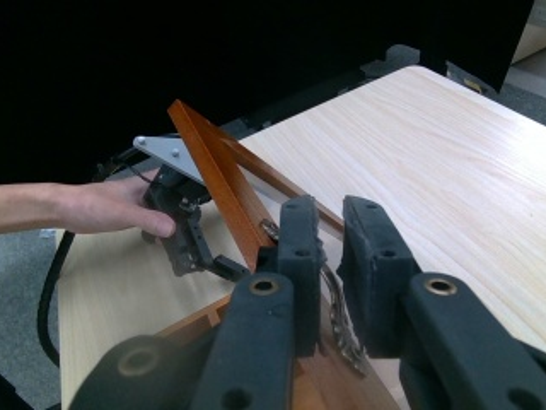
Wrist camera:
Depth estimate for the spot at <5, 243>, please. Give it in millimeters. Leave out the unit.
Answer:
1539
In the actual world, the spot at <543, 94> is how far from the spot at <425, 137>? Give it in millimeters. Leave out the unit.
Answer:
1473
Which sits in front relative to the camera, the spot at <74, 356> or the spot at <425, 137>?
Answer:
spot at <74, 356>
If I'm looking through this camera, how far away is the spot at <543, 94>? Give it in millimeters. Leave out the unit.
Answer:
1512
Find the distance between the spot at <464, 163> and the camera. Give it in millimeters. Leave out the unit.
Answer:
423
